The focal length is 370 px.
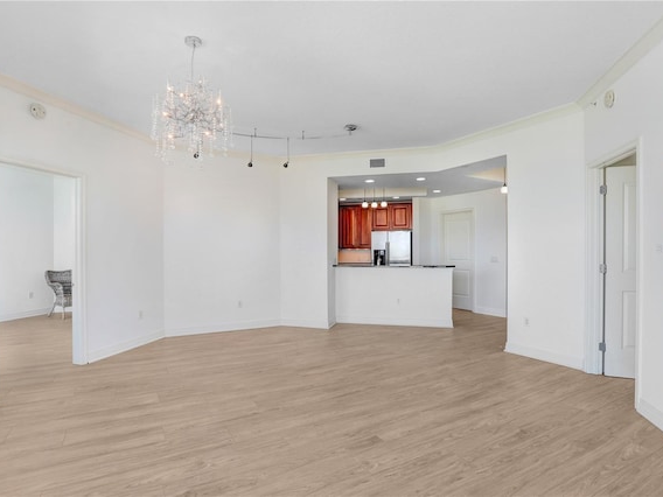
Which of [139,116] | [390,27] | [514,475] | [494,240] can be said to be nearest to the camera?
[514,475]

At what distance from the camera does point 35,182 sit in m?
7.48

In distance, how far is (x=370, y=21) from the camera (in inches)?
104

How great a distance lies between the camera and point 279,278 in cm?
653

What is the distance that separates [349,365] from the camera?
432 centimetres

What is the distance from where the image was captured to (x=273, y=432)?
2.74 m

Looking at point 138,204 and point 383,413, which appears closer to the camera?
point 383,413

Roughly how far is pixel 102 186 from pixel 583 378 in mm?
5803

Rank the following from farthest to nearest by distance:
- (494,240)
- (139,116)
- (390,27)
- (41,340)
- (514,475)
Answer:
(494,240)
(41,340)
(139,116)
(390,27)
(514,475)

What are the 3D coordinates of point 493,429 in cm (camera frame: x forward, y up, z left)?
(276, -133, -118)

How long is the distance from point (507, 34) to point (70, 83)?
390cm

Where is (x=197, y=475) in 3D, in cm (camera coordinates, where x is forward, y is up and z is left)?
(221, -135, 79)

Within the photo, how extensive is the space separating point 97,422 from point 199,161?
405 centimetres

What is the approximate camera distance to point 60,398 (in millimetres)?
3324

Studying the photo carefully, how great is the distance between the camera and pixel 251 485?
2.11 meters

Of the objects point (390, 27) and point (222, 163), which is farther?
point (222, 163)

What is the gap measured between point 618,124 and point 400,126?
7.51 ft

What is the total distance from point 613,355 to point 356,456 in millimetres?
3155

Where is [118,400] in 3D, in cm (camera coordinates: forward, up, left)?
(329, -135, 189)

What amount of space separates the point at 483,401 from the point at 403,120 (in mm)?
3273

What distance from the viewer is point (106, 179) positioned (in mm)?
4611

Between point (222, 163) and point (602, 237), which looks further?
point (222, 163)

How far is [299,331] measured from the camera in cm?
604
